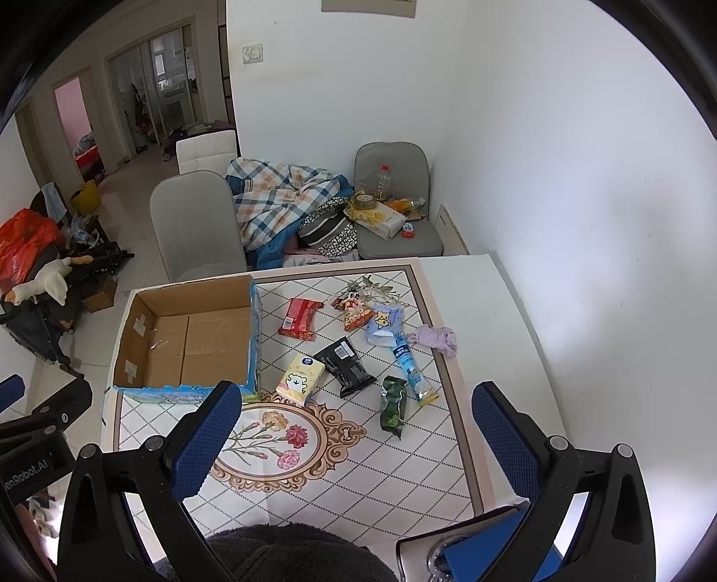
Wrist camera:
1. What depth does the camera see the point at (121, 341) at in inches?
approximately 18 inches
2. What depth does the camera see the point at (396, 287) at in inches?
approximately 28 inches
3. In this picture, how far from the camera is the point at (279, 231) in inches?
approximately 43 inches
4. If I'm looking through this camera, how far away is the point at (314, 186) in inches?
approximately 44 inches
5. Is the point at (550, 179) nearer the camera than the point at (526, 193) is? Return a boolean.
true
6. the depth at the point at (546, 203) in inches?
approximately 22 inches
